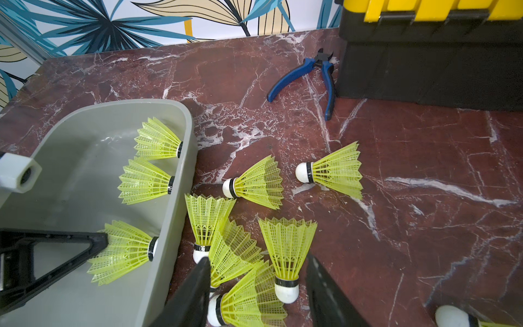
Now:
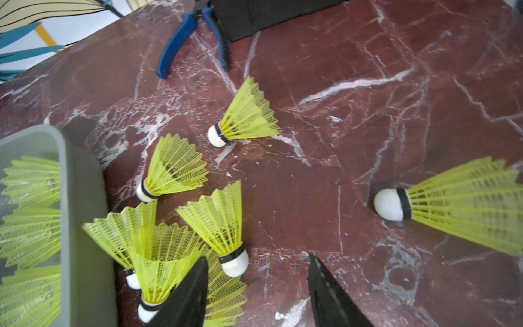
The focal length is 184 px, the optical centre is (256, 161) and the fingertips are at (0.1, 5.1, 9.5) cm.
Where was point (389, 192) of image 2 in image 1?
[459, 315]
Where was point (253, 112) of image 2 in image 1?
[352, 175]
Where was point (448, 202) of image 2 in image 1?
out of view
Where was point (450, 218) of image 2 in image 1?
out of view
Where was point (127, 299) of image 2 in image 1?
[182, 266]
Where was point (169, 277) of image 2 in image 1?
[227, 269]
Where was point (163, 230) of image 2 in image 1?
[232, 227]
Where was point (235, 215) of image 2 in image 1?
[303, 251]
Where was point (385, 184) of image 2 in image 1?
[452, 298]
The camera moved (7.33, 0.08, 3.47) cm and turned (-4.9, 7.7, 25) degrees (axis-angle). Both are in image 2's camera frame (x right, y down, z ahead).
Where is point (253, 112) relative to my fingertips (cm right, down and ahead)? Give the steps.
Match in image 1: (352, 175)
Lens distortion: small
Without the rotation = (352, 175) rotated by (4.9, -7.7, -25) degrees = (317, 125)
Disparity in x = 317 - 253 = 64 px
Pixels from centre = 317 - 256 = 61 px
Depth = (focal length × move right - pixels from centre × move ahead) / disparity = (184 × 7.33 - 61 × 3.47) / 64 = (1348.72 - 211.67) / 64 = 1137.05 / 64 = 17.8 cm
Right of the camera ≈ -0.3 cm
Down from the camera ≈ -4.4 cm
From the fingertips = (right, down, depth) - fingertips = (-0.3, -4.4, 17.8) - (0.1, 5.1, 9.5) = (-0.4, -9.5, 8.3) cm
If I closed now, would that point be between the fingertips? no
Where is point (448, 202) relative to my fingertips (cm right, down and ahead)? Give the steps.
Match in image 1: out of view, so can't triangulate
Depth by eye ≈ 13.4 cm
Right of the camera ≈ 14.0 cm
Down from the camera ≈ 2.8 cm
From the fingertips = (right, down, depth) - fingertips = (14.0, 2.8, 13.4) - (0.1, 5.1, 9.5) = (13.9, -2.3, 3.9) cm
If I closed now, would that point be between the fingertips? no
